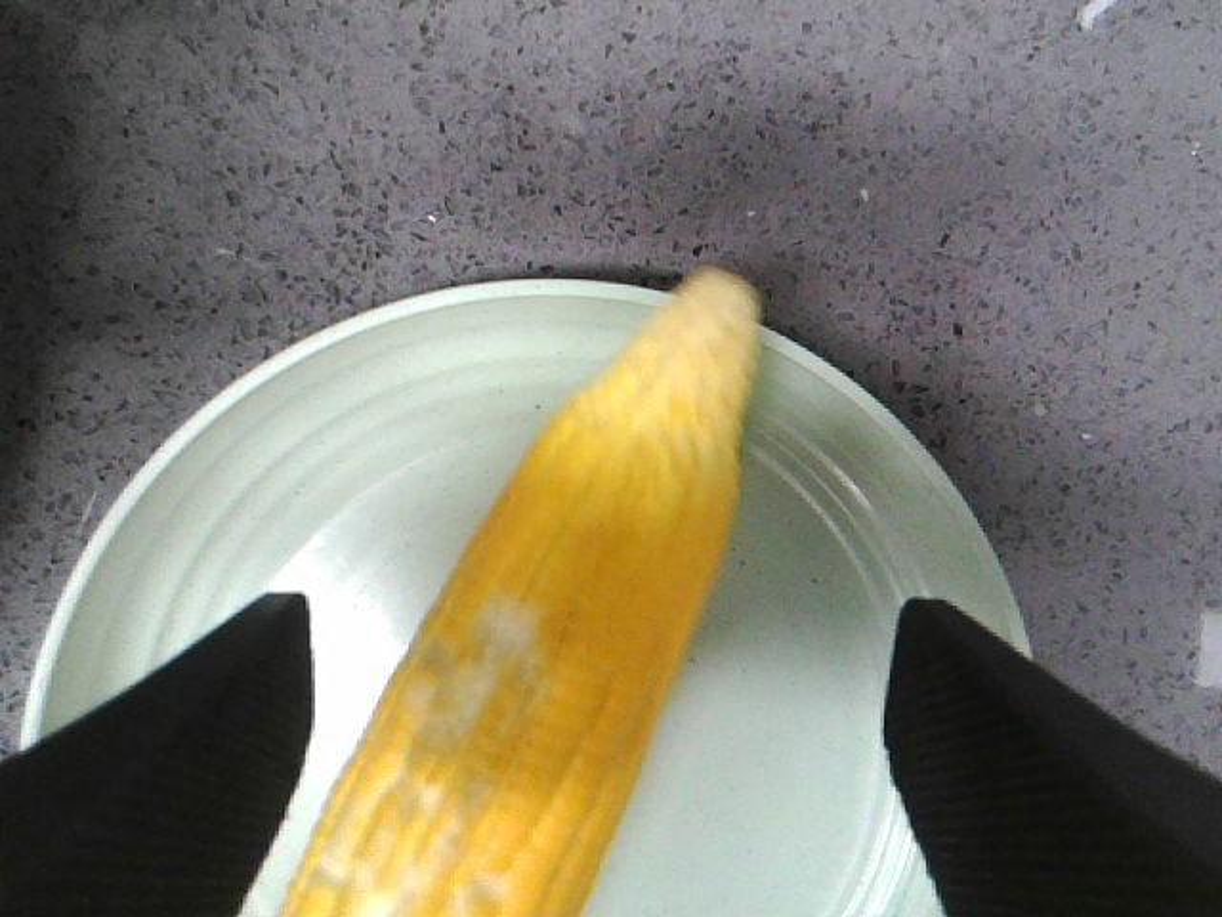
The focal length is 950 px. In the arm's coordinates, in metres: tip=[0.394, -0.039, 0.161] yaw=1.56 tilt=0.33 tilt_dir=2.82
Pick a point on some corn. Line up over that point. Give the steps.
Corn: at (478, 801)
Going straight down, the gripper lands at: (576, 584)
Gap right in the image ≈ -0.017 m
Gap up in the image ≈ -0.039 m
Image right, in the arm's axes = (cos(yaw), sin(yaw)) = (cos(1.56), sin(1.56)) = (0.011, 1.000)
Image up, in the arm's axes = (-sin(yaw), cos(yaw)) = (-1.000, 0.011)
Move = gap right × image right + gap up × image up = -0.017 × (0.011, 1.000) + (-0.039) × (-1.000, 0.011) = (0.039, -0.017) m
Goal = tip + move = (0.394, -0.039) + (0.039, -0.017) = (0.433, -0.056) m
Distance to move = √(0.039² + (-0.017)²) = 0.043 m
Lined up before moving (within 0.02 m)? 0.043 ≥ 0.02, so no
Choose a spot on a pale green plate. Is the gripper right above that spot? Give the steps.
Pale green plate: at (337, 476)
Going straight down, the gripper lands at: (576, 584)
Gap right in the image ≈ -0.046 m
Gap up in the image ≈ 0.016 m
Image right, in the arm's axes = (cos(yaw), sin(yaw)) = (cos(1.56), sin(1.56)) = (0.011, 1.000)
Image up, in the arm's axes = (-sin(yaw), cos(yaw)) = (-1.000, 0.011)
Move = gap right × image right + gap up × image up = -0.046 × (0.011, 1.000) + 0.016 × (-1.000, 0.011) = (-0.017, -0.046) m
Goal = tip + move = (0.394, -0.039) + (-0.017, -0.046) = (0.377, -0.085) m
Distance to move = √((-0.017)² + (-0.046)²) = 0.049 m
Lined up (within 0.02 m)? 0.049 ≥ 0.02, so no
